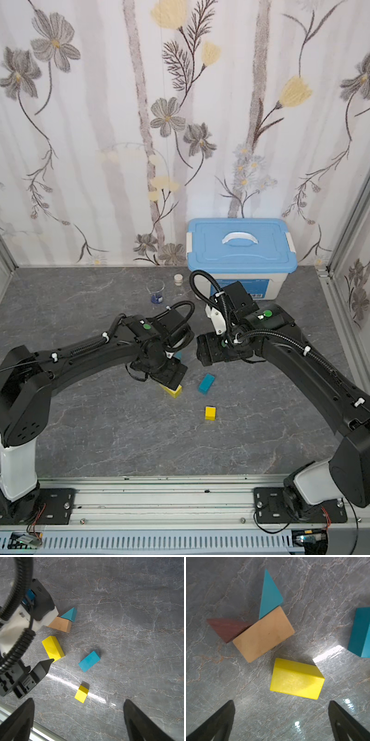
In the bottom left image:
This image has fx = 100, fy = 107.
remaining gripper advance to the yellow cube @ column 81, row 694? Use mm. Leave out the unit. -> 117
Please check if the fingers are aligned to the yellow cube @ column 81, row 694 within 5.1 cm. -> nope
